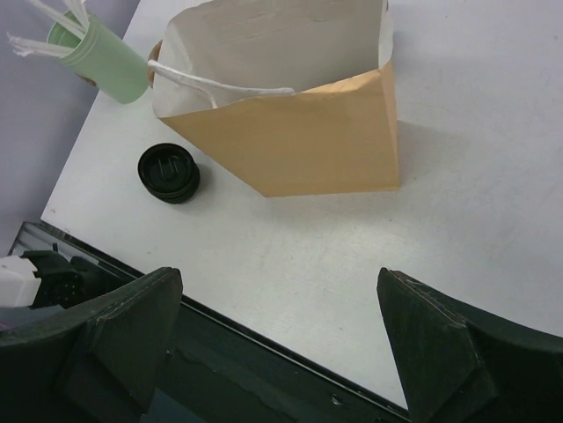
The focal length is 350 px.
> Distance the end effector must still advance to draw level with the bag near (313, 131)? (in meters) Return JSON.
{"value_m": 0.188}
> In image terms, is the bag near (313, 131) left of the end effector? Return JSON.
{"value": false}
